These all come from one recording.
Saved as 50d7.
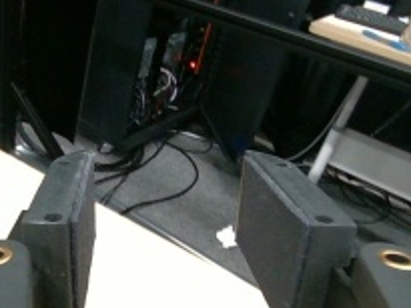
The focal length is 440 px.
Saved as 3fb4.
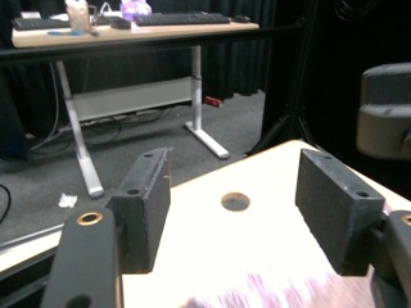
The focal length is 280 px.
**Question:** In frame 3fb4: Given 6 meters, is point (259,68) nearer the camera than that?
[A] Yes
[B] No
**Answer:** A

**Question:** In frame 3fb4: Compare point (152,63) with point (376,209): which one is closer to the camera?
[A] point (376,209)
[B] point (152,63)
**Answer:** A

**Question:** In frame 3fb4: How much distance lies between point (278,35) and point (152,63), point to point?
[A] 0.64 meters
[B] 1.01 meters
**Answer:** B

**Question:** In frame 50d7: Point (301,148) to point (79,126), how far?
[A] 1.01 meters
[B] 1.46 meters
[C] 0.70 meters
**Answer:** A

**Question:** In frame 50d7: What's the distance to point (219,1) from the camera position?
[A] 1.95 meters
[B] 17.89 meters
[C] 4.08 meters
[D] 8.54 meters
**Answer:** A

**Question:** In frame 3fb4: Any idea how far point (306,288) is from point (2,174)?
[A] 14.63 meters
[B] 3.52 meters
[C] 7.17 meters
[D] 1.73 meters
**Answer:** D

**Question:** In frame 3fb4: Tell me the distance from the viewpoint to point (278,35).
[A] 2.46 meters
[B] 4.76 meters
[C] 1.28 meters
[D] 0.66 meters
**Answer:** C

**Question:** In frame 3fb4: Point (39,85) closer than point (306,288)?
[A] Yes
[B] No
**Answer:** B

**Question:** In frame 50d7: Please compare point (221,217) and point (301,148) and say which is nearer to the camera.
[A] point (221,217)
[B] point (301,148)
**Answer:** A

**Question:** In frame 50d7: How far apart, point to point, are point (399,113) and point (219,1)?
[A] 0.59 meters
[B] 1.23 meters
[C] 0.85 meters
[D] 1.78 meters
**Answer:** C

